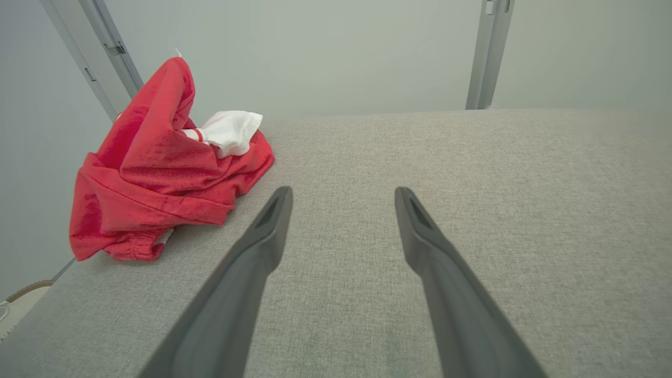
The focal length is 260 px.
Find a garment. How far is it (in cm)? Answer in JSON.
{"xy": [152, 172], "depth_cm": 20.2}
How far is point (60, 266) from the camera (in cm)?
65.3
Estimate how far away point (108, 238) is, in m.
0.212
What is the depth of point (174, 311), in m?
0.180
